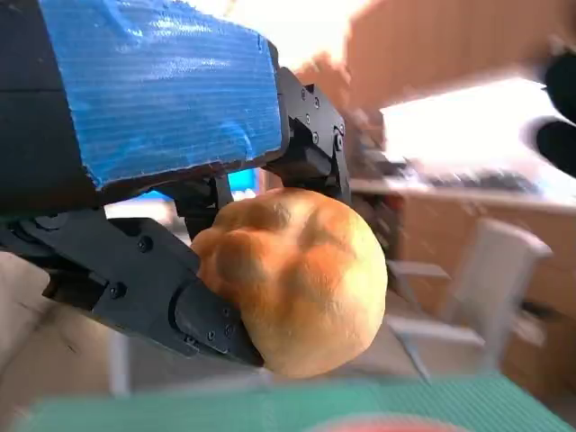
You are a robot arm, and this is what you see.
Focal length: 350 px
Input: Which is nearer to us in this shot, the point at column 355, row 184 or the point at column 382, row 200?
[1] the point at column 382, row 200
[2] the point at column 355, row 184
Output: 1
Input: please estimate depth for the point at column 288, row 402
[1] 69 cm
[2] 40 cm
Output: 2
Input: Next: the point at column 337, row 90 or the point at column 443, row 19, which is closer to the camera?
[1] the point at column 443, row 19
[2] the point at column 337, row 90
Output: 1
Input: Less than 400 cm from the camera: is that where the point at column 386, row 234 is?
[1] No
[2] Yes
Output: 2
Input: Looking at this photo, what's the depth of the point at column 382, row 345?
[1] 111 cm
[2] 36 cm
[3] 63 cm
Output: 1
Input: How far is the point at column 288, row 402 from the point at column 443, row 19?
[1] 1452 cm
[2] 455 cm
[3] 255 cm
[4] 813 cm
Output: 3
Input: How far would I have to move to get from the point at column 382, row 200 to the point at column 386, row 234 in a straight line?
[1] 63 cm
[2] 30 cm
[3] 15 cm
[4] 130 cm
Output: 2
